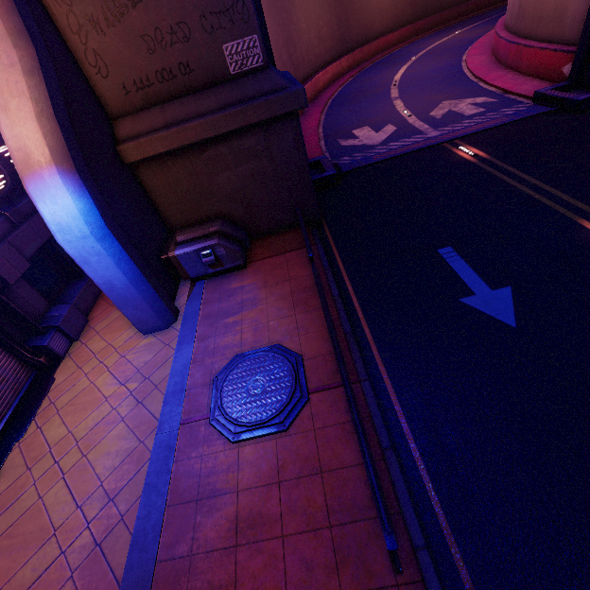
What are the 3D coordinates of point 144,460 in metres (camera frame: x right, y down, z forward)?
(-2.84, 3.13, 5.66)

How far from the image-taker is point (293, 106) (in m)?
8.05

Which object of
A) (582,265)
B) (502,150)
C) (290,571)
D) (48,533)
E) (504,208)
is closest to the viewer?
(290,571)

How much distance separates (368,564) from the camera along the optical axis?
388cm

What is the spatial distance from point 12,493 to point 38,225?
22.7ft

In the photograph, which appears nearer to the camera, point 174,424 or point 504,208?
point 174,424

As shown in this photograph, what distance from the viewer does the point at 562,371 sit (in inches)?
205

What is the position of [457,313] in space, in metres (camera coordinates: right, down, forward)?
(3.52, 0.41, 6.59)

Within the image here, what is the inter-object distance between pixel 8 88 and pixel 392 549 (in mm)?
9418

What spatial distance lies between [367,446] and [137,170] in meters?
9.34

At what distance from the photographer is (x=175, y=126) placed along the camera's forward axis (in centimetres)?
814

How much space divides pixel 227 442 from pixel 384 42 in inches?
1773

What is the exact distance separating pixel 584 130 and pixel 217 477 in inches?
624

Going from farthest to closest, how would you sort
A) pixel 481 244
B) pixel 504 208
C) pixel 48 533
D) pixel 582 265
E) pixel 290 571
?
pixel 504 208 → pixel 481 244 → pixel 582 265 → pixel 48 533 → pixel 290 571

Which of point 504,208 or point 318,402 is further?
point 504,208

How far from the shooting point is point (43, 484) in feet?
19.1

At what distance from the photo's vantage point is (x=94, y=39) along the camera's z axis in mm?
7287

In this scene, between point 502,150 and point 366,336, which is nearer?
point 366,336

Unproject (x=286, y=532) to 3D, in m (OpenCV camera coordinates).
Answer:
(-0.13, 3.43, 4.33)

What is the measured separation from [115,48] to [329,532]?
11037mm

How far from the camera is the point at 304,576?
3946 mm

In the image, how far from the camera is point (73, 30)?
7150 mm

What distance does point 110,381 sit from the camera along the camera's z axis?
291 inches
